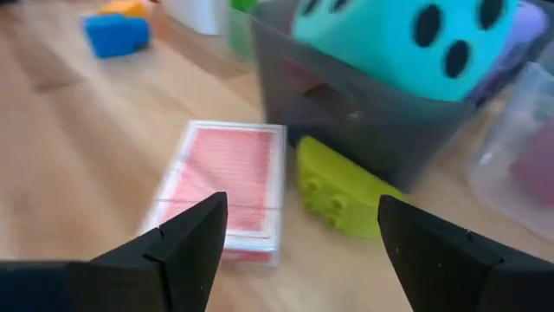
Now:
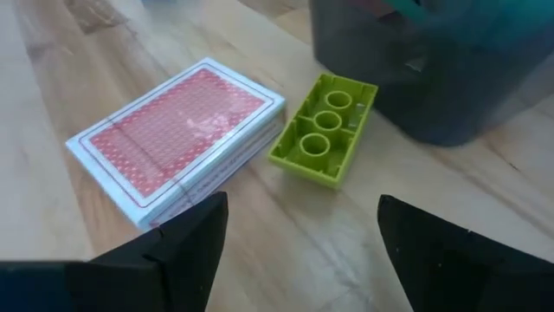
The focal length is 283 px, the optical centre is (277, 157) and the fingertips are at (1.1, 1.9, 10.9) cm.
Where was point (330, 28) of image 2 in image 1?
[276, 103]
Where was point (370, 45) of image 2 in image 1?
[305, 118]
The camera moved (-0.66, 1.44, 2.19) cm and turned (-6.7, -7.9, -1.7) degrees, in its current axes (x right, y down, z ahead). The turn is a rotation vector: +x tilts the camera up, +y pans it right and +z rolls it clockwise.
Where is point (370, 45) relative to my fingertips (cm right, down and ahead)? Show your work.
Match in image 1: (305, 118)
Lens distortion: small
Corrected for the turn = (305, 118) rotated by (6.7, 7.9, 1.7) degrees = (348, 84)
Parallax in y = 84 − 45 = 39 px
Pixels from centre = 84 − 157 = -73 px
Depth = (focal length × move down − pixels from centre × move ahead) ÷ parallax = (283 × 1.44 − (-73) × 2.19) ÷ 39 = (407.52 − (-159.87)) ÷ 39 = 567.39 ÷ 39 = 14.5 cm
Right of the camera = (x − centre x) × depth ÷ focal length = (370 − 277) × 14.5 ÷ 283 = 4.8 cm
Down from the camera = (y − centre y) × depth ÷ focal length = (45 − 157) × 14.5 ÷ 283 = -5.7 cm
From the fingertips = (right, down, depth) − fingertips = (4.8, -5.7, 14.5) − (1.1, 1.9, 10.9) = (3.7, -7.6, 3.6) cm
Between the fingers? no
